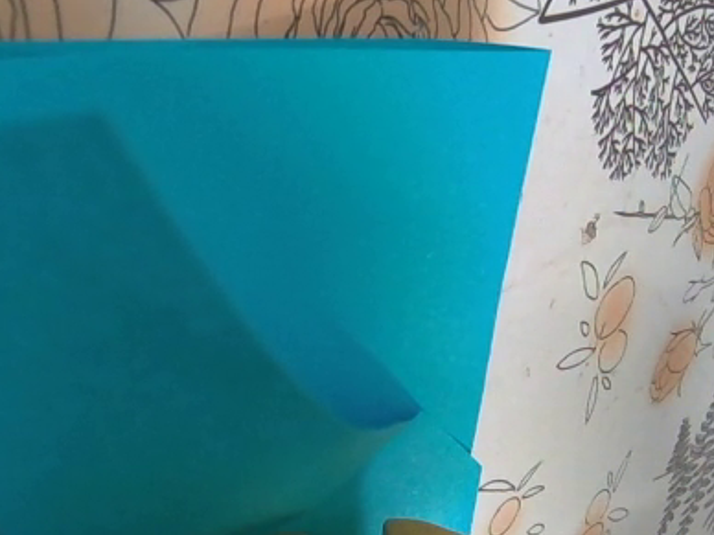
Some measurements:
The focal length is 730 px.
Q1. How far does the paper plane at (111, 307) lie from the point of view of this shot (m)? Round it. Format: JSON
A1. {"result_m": 0.06}

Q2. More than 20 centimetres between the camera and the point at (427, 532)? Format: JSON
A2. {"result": false}

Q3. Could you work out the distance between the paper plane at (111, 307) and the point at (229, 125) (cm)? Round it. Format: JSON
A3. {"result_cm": 2}

